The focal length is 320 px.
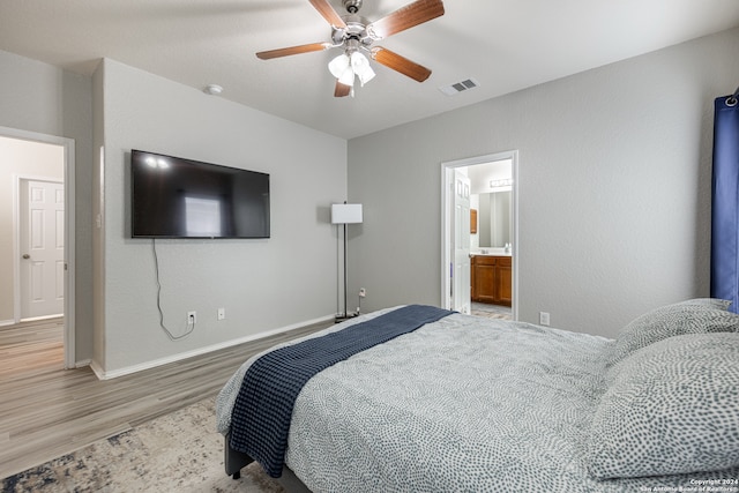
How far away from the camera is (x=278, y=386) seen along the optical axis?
1.31 metres

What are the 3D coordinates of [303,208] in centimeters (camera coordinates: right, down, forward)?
(-89, -51, 427)

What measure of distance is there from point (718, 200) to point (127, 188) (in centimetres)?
467

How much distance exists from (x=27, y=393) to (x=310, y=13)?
3538 mm

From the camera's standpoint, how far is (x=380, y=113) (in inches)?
151

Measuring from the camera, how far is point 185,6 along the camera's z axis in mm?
2074

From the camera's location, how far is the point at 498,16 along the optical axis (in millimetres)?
2174

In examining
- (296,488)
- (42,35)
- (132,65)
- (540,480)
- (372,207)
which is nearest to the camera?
(540,480)

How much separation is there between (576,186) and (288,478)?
10.6 ft

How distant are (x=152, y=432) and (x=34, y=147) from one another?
16.4 ft

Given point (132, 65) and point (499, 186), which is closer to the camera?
point (132, 65)

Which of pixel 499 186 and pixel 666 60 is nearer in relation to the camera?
pixel 666 60

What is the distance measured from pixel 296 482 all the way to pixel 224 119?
11.3 feet

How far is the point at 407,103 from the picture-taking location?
3557 millimetres

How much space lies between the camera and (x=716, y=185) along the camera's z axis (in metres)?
2.26

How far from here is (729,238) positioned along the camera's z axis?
87.5 inches

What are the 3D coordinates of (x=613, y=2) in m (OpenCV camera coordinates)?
(1.58, -1.57, 2.05)

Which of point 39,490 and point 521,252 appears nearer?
point 39,490

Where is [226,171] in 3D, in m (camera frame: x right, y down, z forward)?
(-1.51, -0.79, 3.35)

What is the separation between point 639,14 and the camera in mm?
2166

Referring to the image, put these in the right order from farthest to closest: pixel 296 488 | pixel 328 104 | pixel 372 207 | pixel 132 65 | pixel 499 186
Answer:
pixel 499 186
pixel 372 207
pixel 328 104
pixel 132 65
pixel 296 488

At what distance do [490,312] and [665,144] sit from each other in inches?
124

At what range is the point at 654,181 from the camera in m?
2.62
